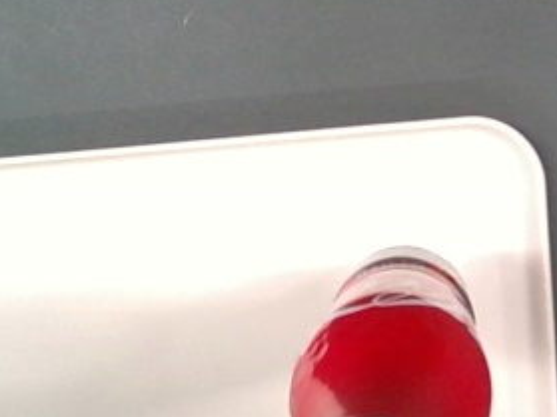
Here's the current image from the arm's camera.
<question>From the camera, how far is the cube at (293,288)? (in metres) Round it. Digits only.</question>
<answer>can't see any cube</answer>
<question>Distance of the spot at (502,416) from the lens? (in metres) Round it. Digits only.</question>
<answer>0.35</answer>
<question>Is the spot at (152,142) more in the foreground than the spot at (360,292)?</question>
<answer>no</answer>
